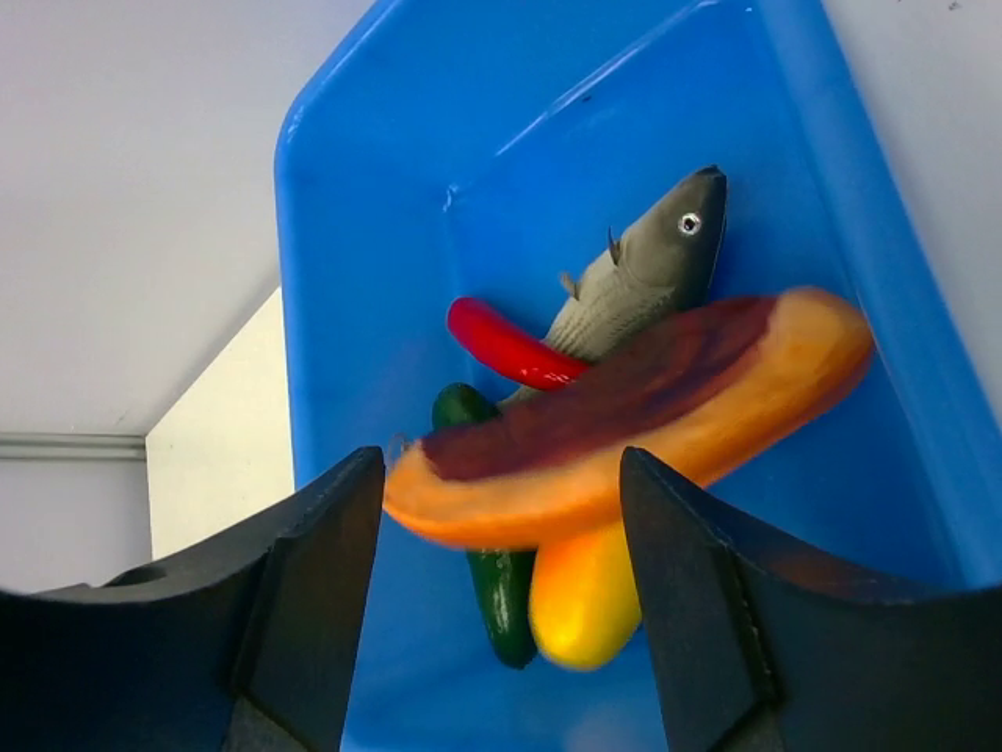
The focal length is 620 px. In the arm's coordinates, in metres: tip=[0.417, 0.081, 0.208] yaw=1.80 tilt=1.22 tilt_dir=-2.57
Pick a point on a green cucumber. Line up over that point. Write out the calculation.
Green cucumber: at (503, 572)
Spot straight below the gripper: (782, 484)
Offset right in the picture ~ -0.147 m
Offset up in the picture ~ -0.044 m
Picture right, in the arm's axes = (cos(yaw), sin(yaw)) = (cos(1.80), sin(1.80)) = (-0.227, 0.974)
Picture up, in the arm's axes = (-sin(yaw), cos(yaw)) = (-0.974, -0.227)
Move = offset right * picture right + offset up * picture up = -0.147 * (-0.227, 0.974) + (-0.044) * (-0.974, -0.227) = (0.076, -0.133) m
Target = tip + move = (0.417, 0.081) + (0.076, -0.133) = (0.493, -0.052) m
Distance to move = sqrt(0.076**2 + (-0.133)**2) = 0.153 m
Lined up to begin with (within 0.02 m)? 0.153 >= 0.02, so no
